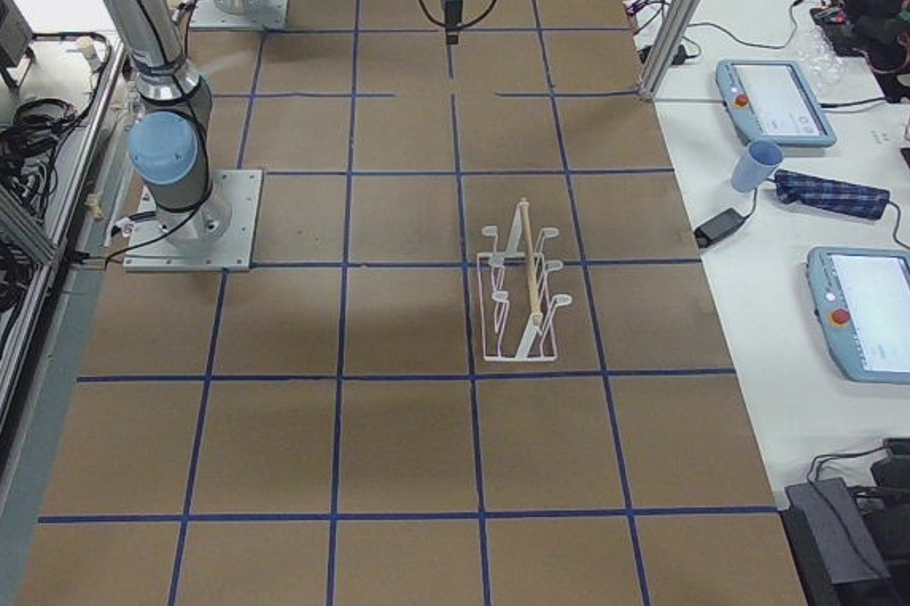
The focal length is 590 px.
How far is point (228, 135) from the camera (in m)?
1.357
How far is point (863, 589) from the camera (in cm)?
90.0
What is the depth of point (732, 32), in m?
1.648
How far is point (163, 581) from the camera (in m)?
0.901
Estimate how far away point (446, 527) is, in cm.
93.6
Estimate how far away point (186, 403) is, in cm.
104.2
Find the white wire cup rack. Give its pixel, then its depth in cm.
(527, 298), 93.7 cm
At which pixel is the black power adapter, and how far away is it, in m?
(707, 234), 1.287 m
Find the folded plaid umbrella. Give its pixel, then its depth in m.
(796, 188), 1.326 m
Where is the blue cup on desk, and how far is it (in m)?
(761, 158), 1.314 m
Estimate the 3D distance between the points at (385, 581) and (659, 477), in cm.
47.6
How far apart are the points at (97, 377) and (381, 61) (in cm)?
99.0
